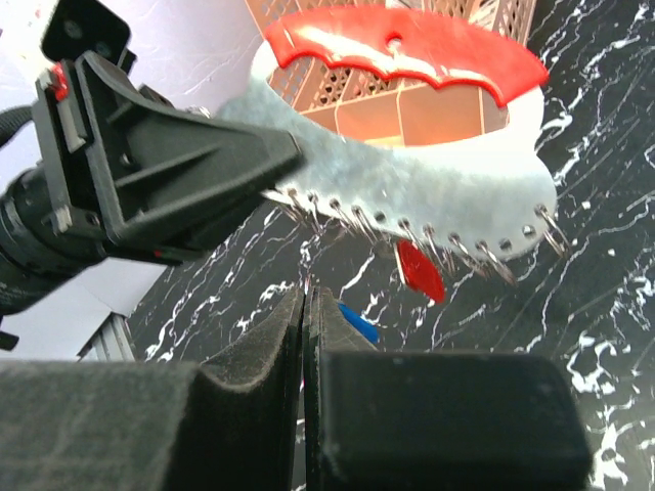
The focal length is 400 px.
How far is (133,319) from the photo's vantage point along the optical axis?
2.156 feet

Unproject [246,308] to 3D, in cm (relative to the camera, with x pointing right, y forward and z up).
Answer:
(-10.5, 51.4, -7.5)

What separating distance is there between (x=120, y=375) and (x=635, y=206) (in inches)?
15.14

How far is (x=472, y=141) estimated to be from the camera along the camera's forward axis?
153 mm

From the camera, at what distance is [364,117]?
1.496 feet

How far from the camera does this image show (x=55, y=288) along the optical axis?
0.746 feet

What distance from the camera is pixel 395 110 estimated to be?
1.408 ft

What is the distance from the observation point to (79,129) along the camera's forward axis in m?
0.178

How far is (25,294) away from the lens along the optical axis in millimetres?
219

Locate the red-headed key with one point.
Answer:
[420,271]

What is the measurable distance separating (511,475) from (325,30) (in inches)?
6.99

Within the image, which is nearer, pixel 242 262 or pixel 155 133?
pixel 155 133

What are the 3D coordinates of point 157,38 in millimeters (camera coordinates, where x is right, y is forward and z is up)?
(-244, 569, 301)

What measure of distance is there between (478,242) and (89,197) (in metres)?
0.166

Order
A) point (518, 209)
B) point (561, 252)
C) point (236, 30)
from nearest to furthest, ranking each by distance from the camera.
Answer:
1. point (518, 209)
2. point (561, 252)
3. point (236, 30)

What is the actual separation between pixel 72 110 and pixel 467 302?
31.4 cm

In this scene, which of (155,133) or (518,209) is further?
(155,133)

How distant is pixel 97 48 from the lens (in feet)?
0.735

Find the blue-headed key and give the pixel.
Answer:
(358, 322)
